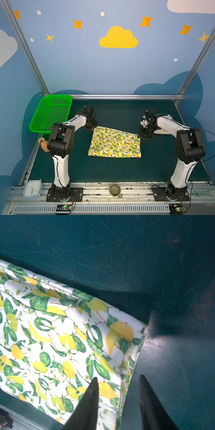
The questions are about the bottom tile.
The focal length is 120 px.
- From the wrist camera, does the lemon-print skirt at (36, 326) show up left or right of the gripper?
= left
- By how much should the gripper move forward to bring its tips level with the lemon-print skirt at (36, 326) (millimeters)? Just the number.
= 55
